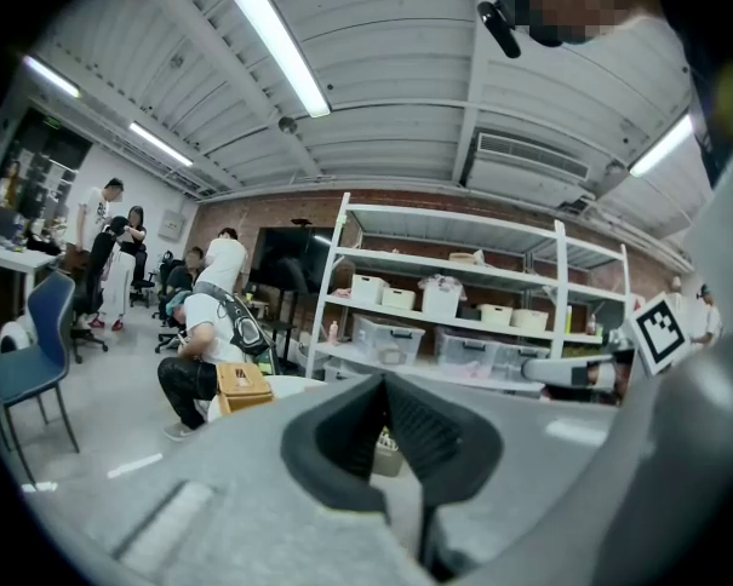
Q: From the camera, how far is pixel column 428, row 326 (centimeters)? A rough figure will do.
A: It's about 179 cm away.
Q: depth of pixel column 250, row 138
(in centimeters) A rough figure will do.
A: It's roughly 175 cm from the lens.
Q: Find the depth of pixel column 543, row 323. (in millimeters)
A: Estimated at 1059 mm.
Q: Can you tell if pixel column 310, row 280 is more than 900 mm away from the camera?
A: yes
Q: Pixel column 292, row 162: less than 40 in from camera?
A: no
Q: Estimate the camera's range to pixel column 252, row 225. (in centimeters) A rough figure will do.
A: It's about 255 cm away.
